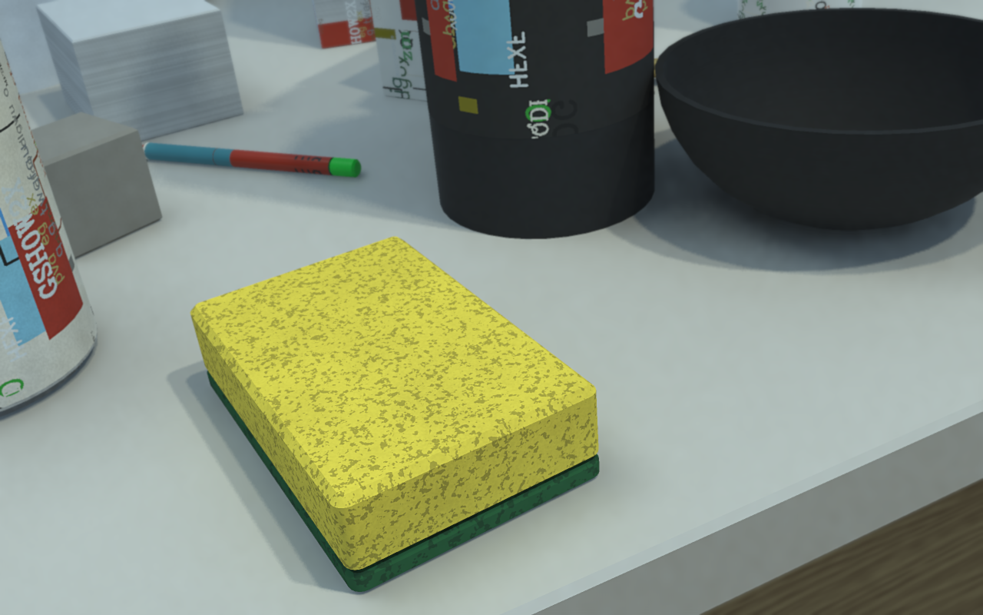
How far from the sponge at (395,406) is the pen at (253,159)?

The direct distance between the pen at (253,159) and the sponge at (395,406) works out to 24.4 centimeters.

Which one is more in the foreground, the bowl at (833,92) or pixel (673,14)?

Comparing the bowl at (833,92) and pixel (673,14), the smaller distance from the camera belongs to the bowl at (833,92).

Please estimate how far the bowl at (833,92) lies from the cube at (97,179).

Between the bowl at (833,92) and the cube at (97,179), the distance is 30.0 centimeters.

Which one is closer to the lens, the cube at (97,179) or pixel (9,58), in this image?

Between pixel (9,58) and the cube at (97,179), the nearer to the camera turns out to be the cube at (97,179).

